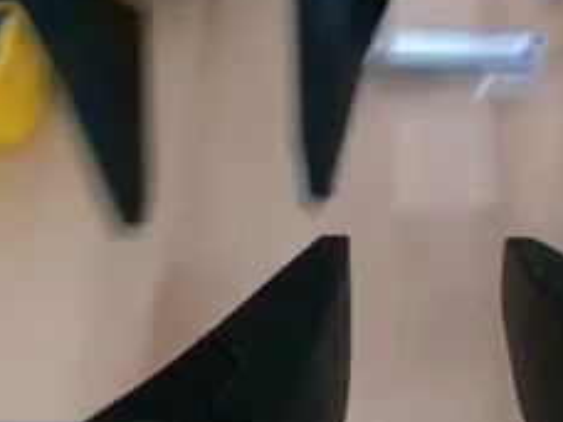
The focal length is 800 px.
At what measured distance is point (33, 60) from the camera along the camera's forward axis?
358mm

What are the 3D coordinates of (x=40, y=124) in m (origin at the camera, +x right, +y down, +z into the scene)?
(-0.109, -0.040, 0.375)

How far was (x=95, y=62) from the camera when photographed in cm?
19.6

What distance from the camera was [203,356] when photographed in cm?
7.4

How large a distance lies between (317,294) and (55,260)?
0.879 ft

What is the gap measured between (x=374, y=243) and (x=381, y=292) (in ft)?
0.069

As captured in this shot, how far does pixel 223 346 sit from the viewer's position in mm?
76

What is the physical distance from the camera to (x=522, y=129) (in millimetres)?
329

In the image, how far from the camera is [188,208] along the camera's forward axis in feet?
1.112

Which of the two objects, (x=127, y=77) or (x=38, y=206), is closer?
(x=127, y=77)

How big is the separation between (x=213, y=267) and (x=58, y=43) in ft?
0.470

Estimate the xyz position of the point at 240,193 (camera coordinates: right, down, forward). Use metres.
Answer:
(-0.016, -0.008, 0.338)

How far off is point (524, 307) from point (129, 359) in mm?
237

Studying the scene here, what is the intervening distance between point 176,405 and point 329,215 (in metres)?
0.261

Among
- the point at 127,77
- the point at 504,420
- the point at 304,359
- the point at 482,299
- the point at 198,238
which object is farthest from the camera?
the point at 198,238

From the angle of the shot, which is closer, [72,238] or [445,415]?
[445,415]

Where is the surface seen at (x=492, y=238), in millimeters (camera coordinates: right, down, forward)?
(83, 11, 308)

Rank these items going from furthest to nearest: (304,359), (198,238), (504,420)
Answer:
(198,238), (504,420), (304,359)

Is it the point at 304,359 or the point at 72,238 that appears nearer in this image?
the point at 304,359

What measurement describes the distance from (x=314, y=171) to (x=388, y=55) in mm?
180

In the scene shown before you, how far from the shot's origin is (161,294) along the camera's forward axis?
12.66 inches

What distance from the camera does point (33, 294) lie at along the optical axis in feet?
1.089

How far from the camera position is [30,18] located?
19.8cm
